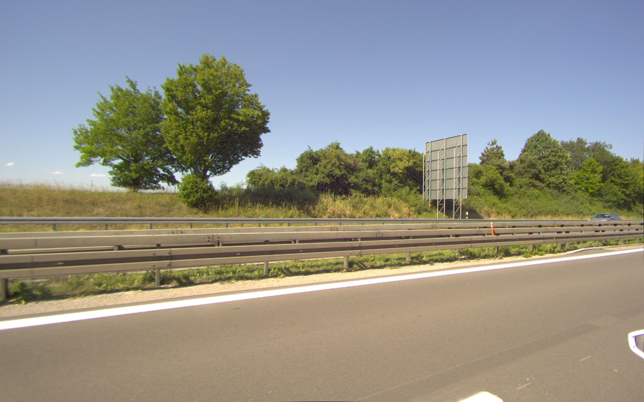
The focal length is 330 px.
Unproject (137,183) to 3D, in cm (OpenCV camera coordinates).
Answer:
(-1553, -160, 2735)

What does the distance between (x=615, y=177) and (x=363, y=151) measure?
56291 millimetres

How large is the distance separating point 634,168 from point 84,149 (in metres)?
88.4

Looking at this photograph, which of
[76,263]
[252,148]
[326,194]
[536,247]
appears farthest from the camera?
[326,194]

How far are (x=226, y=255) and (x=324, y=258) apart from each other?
3238 mm

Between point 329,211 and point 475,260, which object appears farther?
point 329,211

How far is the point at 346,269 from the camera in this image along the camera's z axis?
24.8 ft

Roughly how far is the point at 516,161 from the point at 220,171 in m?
49.3

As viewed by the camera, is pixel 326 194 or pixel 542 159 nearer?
pixel 326 194

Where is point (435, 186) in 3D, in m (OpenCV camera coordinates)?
(11.14, -1.64, 33.11)

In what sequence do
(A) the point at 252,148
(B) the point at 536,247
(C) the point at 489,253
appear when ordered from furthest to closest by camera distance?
(A) the point at 252,148, (B) the point at 536,247, (C) the point at 489,253

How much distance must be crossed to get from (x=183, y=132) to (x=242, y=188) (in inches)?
346

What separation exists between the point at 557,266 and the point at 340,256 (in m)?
5.75

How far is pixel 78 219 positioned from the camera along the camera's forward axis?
627 inches

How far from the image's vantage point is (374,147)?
120 ft

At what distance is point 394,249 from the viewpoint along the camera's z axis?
27.0 feet

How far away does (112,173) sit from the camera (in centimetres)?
2322

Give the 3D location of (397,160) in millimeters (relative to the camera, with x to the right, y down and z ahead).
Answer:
(7801, -4413, 35117)

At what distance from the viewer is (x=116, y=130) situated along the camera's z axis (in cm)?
2304

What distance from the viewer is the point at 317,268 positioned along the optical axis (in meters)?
7.28

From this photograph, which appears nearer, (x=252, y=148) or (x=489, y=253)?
(x=489, y=253)

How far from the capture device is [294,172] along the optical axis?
31.0 m

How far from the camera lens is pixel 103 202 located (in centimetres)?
1987
